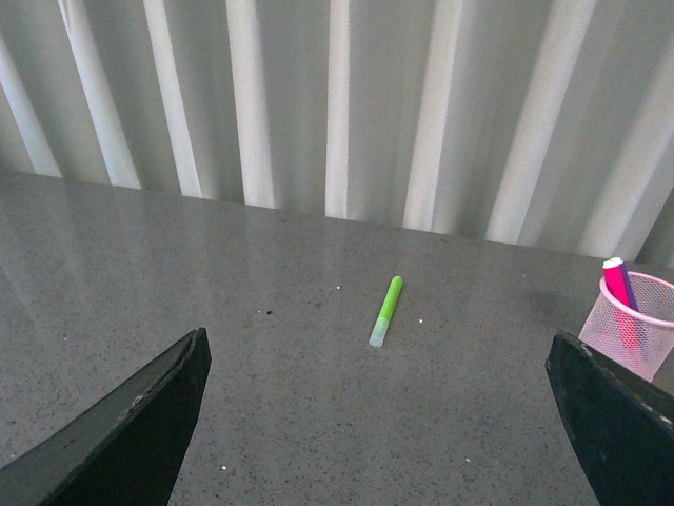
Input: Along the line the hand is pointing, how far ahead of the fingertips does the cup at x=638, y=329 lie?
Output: Roughly 9.6 inches.
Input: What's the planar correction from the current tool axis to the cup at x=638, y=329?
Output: Right by 11.4 inches, down by 7.8 inches.
